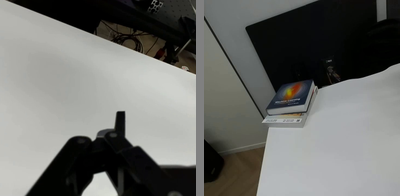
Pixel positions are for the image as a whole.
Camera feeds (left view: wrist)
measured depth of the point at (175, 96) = 16 in
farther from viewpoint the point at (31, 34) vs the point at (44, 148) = The point at (31, 34)
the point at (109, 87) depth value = 14 in
